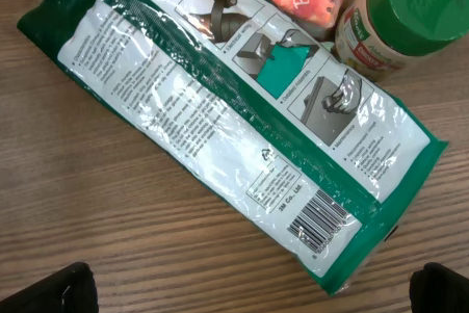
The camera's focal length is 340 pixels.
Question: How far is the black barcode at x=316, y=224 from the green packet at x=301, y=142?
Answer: I get 0.057 m.

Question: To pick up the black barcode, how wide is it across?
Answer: About 0.029 m across.

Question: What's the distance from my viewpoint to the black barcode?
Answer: Roughly 0.231 m from the viewpoint.

